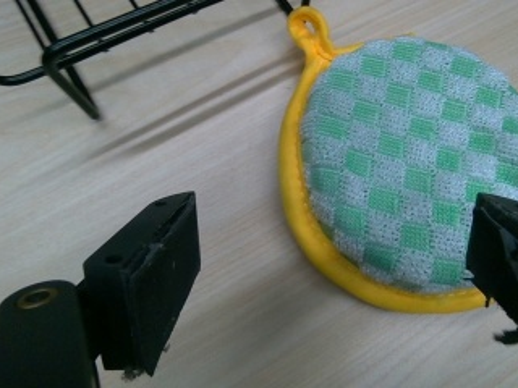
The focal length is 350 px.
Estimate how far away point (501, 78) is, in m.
0.15
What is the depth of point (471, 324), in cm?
14.6
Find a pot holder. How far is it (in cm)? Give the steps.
Position in the image: (413, 133)
Endpoints: (371, 303), (442, 44)
Span in pixels = √((442 − 371)² + (303 − 44)²) = 269 px
Real span ≈ 11.3 cm
Depth = focal length × real span ÷ span in pixels = 350 × 11.3 ÷ 269 = 14.7 cm
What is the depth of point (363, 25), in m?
0.18
